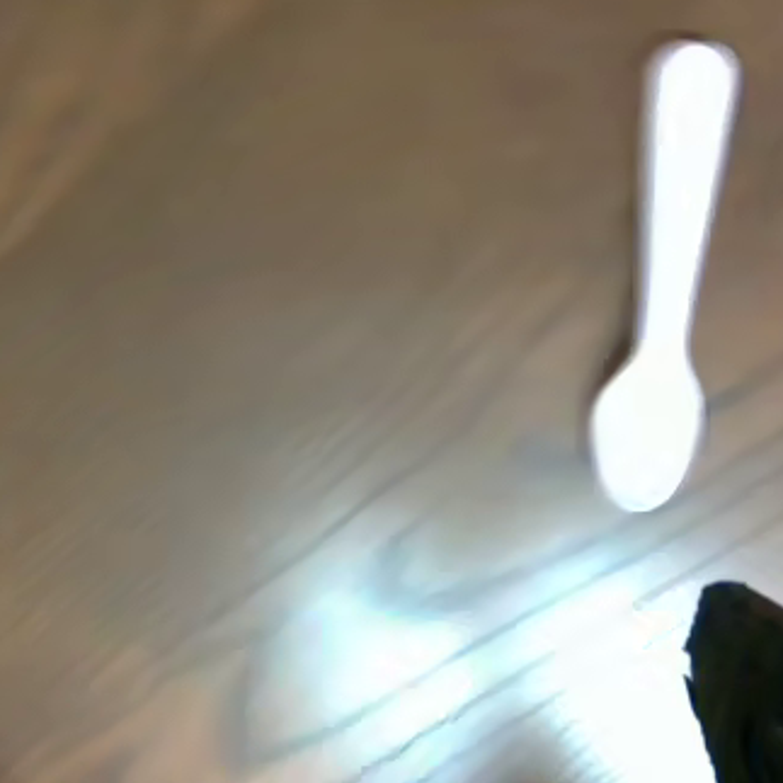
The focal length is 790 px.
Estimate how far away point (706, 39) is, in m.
0.260
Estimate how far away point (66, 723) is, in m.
0.329
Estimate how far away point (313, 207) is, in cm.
28.3
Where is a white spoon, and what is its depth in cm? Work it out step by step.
Location: (648, 410)
Edge pixels: (632, 510), (708, 44)
Apparent size = √((708 − 632)² + (510 − 44)²) = 472 px
True size ≈ 16.3 cm
Depth = focal length × true size / apparent size = 790 × 16.3 / 472 = 27.3 cm
